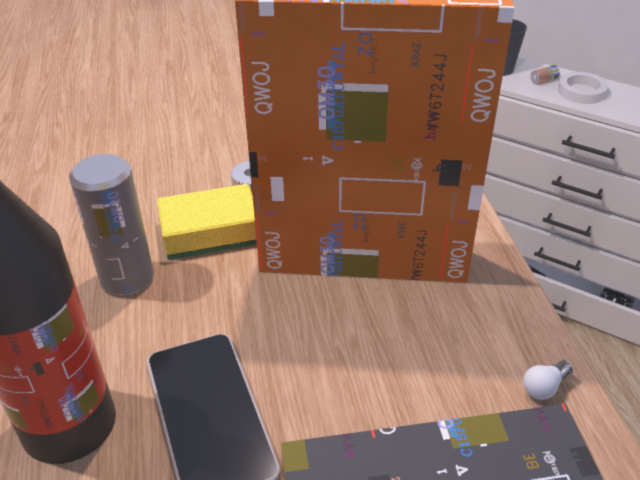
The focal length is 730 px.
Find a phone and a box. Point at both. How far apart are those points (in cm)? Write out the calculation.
Phone: at (210, 413), depth ≈ 58.9 cm
Box: at (370, 131), depth ≈ 60.6 cm
Offset in the image plane ≈ 26.6 cm
Depth offset = 60.6 - 58.9 = 1.7 cm
Straight-line distance = √(offset in the image plane² + depth offset²) = √(26.6² + 1.7²) = 26.7 cm
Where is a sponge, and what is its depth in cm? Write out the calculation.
Pixel: (207, 221)
Edge pixels: (203, 191), (213, 251)
Size in pixels = √((213 - 203)² + (251 - 191)²) = 61 px
Real size ≈ 6.7 cm
Depth = focal length × real size / size in pixels = 730 × 6.7 / 61 = 80.2 cm
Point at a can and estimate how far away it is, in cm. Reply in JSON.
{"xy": [112, 223], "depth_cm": 64.0}
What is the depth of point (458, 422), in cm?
57.6
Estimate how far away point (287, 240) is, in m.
0.694
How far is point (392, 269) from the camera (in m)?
0.707
